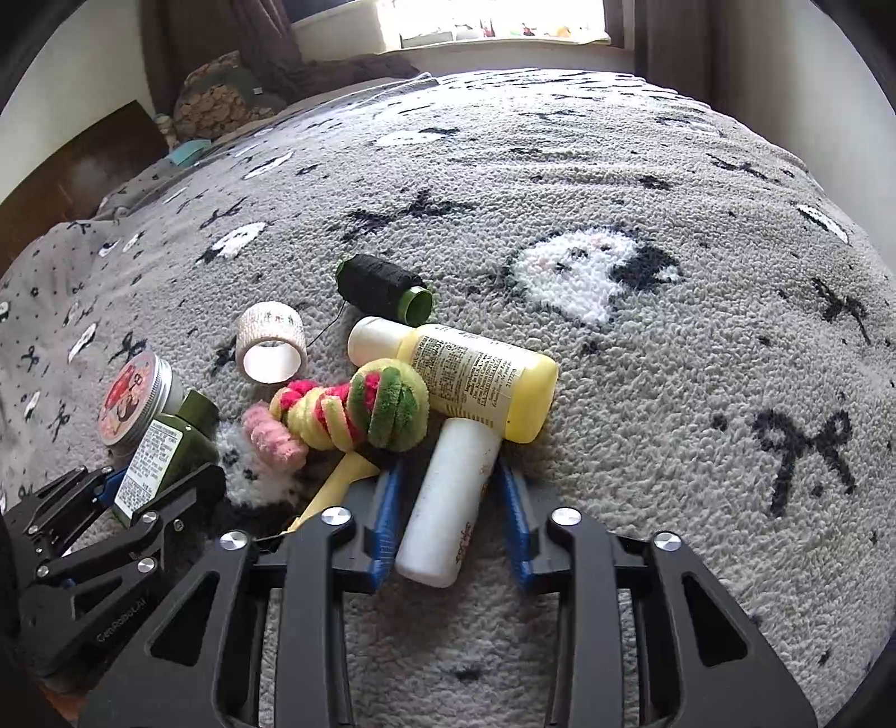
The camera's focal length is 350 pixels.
**Question:** For this image, determine the depth of the white tube.
**Answer:** 93 millimeters

**Question:** From this photo, how wide is the white tube?
**Answer:** 19 millimeters

